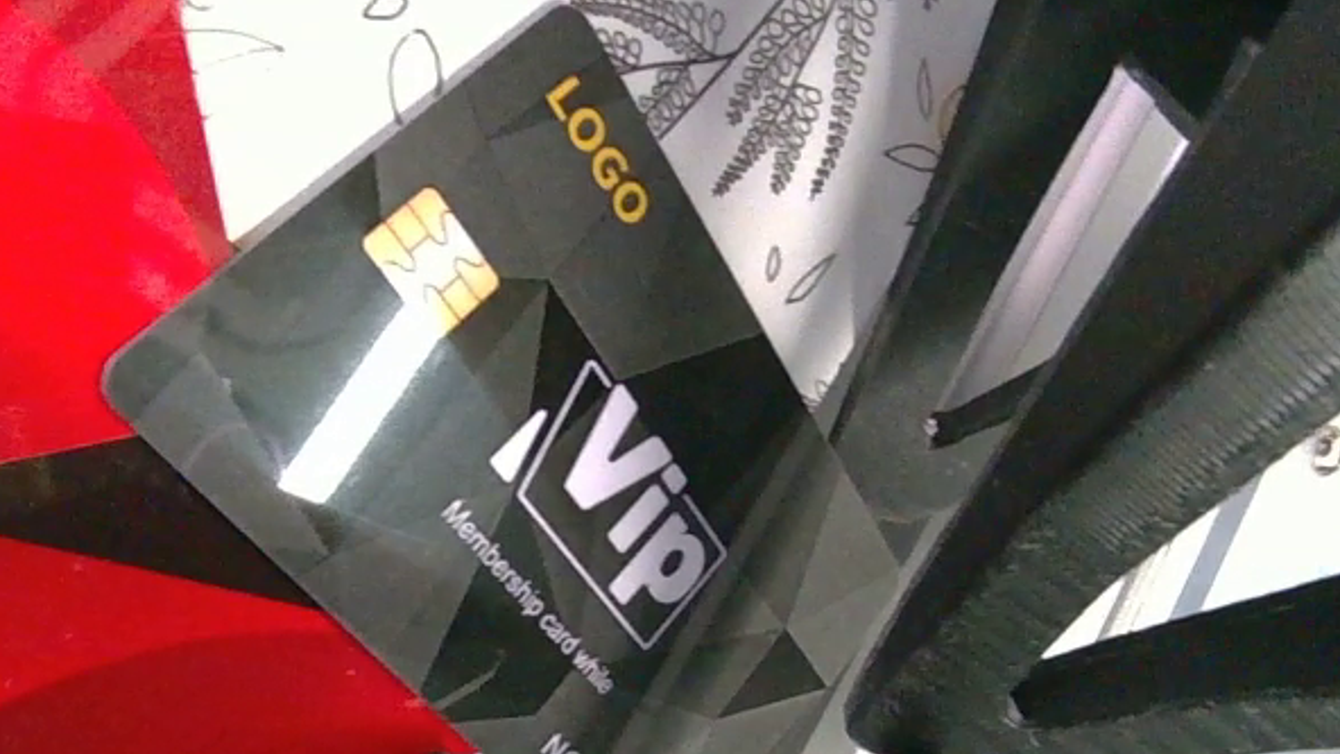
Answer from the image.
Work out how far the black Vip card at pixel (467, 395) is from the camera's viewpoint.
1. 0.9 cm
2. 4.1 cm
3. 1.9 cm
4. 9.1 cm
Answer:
4
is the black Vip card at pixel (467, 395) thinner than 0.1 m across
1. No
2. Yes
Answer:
2
